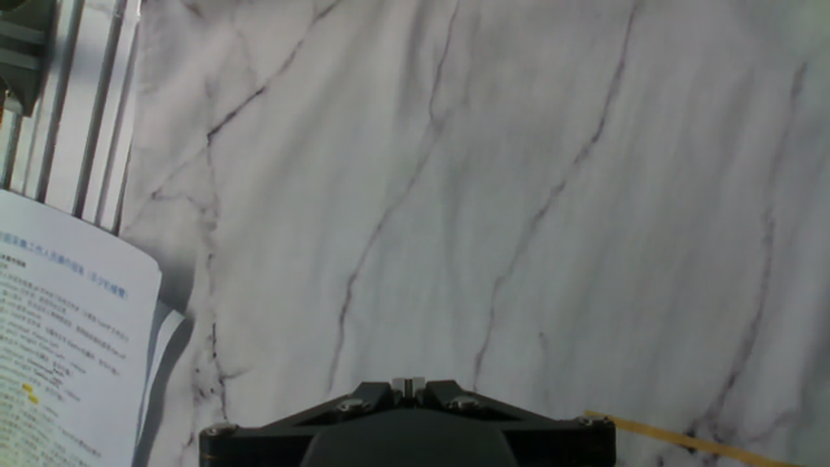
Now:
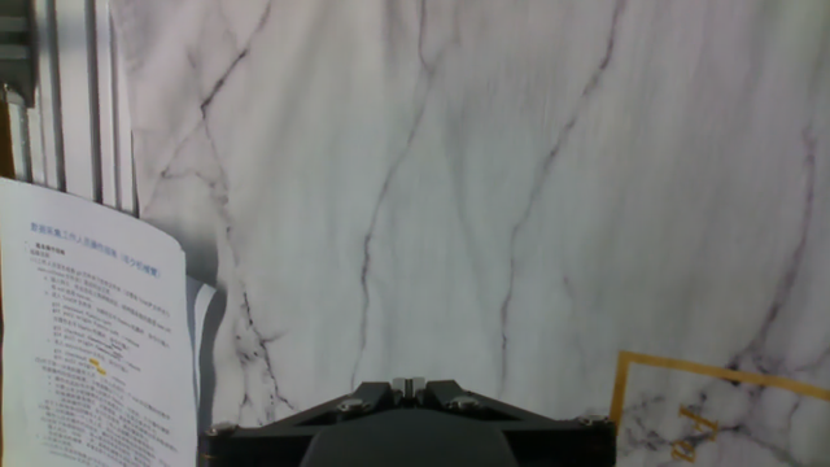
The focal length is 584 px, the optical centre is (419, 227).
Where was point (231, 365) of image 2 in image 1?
[183, 401]
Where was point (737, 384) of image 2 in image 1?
[693, 452]
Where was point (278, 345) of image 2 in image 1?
[238, 383]
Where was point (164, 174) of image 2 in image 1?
[154, 195]
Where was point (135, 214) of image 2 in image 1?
[114, 232]
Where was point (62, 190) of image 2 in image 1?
[40, 200]
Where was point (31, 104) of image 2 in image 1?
[29, 113]
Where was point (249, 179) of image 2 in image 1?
[242, 209]
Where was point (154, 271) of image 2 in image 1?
[122, 292]
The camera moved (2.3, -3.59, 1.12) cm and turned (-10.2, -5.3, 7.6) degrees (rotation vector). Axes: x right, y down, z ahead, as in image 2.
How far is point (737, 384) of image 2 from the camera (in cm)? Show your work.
In image 1: (693, 452)
Lens distortion: small
With the camera's turn undone = (693, 452) rotated by (10.2, 5.3, -7.6) degrees = (769, 306)
Shift in y = 306 - 384 = -78 px
Pixels from centre = 306 - 227 = 79 px
Depth = (focal length * move down - pixels from centre * move ahead) / shift = (584 * (-3.59) - 79 * 1.12) / (-78) = (-2096.56 - 88.48) / (-78) = -2185.04 / (-78) = 28.0 cm
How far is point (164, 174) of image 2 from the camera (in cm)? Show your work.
In image 1: (154, 195)
Lens distortion: small
With the camera's turn undone = (154, 195) rotated by (10.2, 5.3, -7.6) degrees = (203, 124)
Shift in y = 124 - 174 = -50 px
Pixels from centre = 124 - 227 = -103 px
Depth = (focal length * move down - pixels from centre * move ahead) / shift = (584 * (-3.59) - (-103) * 1.12) / (-50) = (-2096.56 - (-115.36)) / (-50) = -1981.2 / (-50) = 39.6 cm
